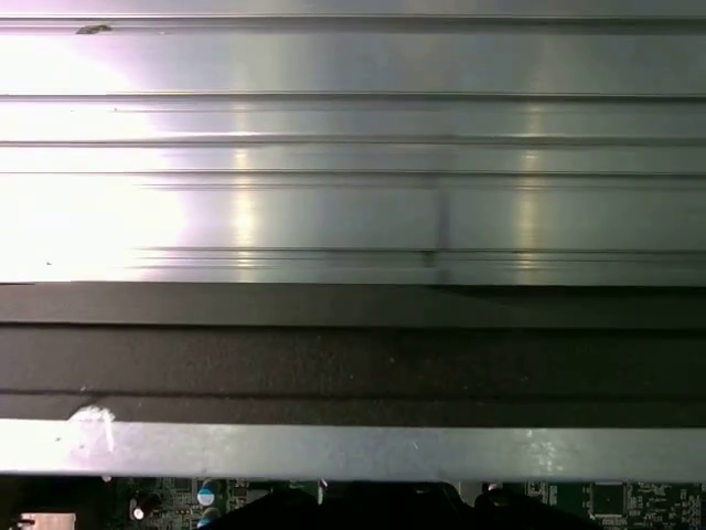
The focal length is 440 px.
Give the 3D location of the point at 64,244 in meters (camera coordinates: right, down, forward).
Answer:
(-0.148, -0.014, 0.224)

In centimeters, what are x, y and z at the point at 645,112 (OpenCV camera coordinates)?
(14.2, -7.7, 20.8)

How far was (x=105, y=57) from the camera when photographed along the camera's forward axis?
21.9cm

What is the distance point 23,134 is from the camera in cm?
22.2

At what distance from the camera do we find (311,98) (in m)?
0.216

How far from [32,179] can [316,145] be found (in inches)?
5.83

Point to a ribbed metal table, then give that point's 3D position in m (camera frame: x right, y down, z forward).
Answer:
(353, 145), at (0.001, -0.063, 0.217)

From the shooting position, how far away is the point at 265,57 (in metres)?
0.215

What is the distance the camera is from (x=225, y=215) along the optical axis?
221 mm

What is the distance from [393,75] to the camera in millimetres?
213

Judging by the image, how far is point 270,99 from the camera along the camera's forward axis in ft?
0.711

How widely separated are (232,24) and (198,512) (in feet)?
0.771

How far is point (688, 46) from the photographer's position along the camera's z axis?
0.205m

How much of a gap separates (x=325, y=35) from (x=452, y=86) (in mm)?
67

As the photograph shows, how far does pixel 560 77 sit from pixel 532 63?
0.015 metres
